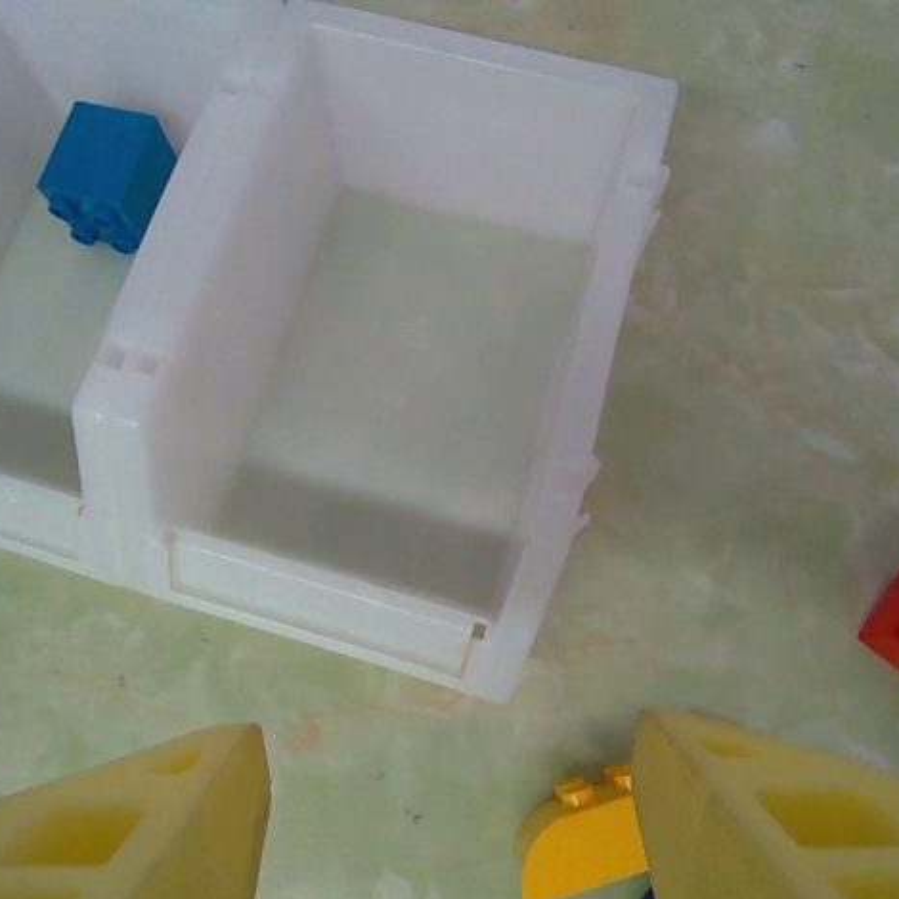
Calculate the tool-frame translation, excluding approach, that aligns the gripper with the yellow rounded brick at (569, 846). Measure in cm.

Right by 3.5cm, down by 10.9cm

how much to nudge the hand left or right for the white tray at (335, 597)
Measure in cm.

Left by 3.0cm

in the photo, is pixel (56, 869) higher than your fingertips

No

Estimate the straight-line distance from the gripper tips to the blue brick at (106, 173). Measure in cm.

~24.7cm

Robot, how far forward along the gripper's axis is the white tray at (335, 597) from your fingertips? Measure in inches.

~4.2in

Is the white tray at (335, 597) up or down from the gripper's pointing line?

Down

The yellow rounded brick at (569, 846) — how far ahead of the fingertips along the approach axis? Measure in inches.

~2.8in

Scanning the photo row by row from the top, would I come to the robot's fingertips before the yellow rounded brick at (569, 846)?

Yes

